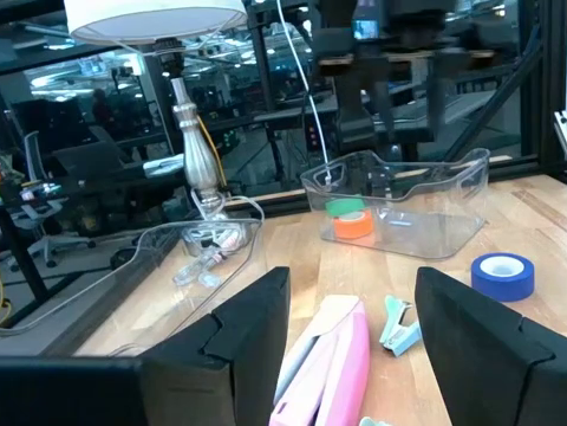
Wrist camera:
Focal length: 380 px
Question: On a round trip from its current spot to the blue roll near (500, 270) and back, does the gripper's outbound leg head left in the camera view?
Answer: no

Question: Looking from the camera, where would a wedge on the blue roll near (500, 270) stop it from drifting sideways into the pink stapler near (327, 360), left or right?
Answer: left

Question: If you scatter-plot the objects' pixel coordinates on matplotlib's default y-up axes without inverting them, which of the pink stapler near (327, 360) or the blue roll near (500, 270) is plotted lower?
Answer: the blue roll

